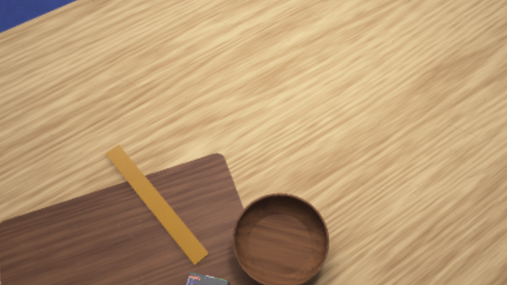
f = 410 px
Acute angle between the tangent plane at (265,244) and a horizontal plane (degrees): 0 deg
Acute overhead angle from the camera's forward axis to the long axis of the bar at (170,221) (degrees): 40 deg
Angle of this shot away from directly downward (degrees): 30 deg
